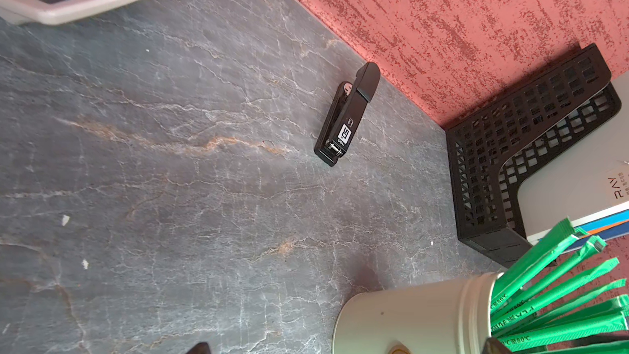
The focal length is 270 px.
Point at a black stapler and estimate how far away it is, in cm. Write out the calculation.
Pixel: (353, 96)
Edge pixels: (322, 160), (369, 62)
Span in the image = sqrt((369 - 322)^2 + (160 - 62)^2) = 109 px
Actual span: about 14.5 cm
Distance from the camera = focal length * actual span / span in the image = 270 * 14.5 / 109 = 35.9 cm
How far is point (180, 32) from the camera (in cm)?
26.3
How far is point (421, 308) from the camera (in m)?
0.218
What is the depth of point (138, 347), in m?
0.176
